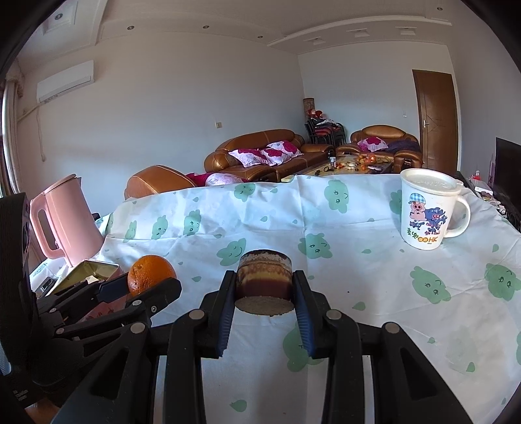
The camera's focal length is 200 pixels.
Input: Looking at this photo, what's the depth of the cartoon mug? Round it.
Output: Roughly 19 centimeters.
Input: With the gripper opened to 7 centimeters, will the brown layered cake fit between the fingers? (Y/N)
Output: Y.
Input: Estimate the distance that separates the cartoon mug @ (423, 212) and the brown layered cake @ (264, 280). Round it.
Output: Roughly 23 centimeters.
